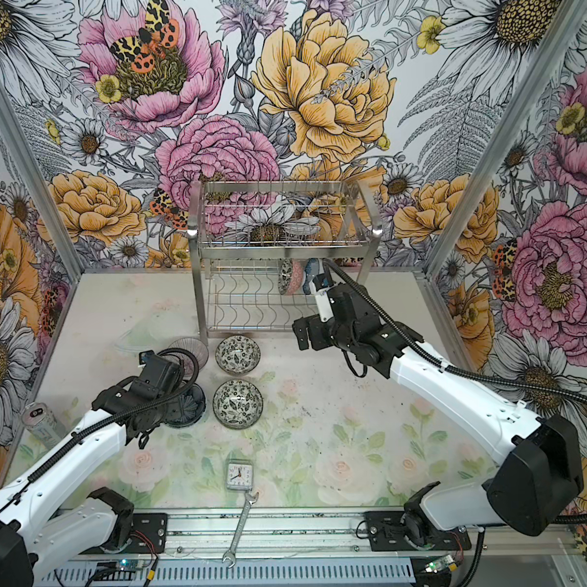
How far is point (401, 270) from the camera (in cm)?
128.2
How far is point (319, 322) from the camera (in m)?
0.739
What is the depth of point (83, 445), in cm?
50.2
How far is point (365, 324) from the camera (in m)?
0.621
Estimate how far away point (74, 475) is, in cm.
48.0
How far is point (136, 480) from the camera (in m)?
0.817
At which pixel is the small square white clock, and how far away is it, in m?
(240, 471), 0.814 m
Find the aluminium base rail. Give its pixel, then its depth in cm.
(187, 550), 74.3 cm
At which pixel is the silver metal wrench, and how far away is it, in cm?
(249, 501), 79.0 cm
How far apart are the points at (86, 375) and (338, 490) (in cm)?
67.6
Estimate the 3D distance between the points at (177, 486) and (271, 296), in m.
0.571
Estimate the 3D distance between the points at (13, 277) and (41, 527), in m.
0.663
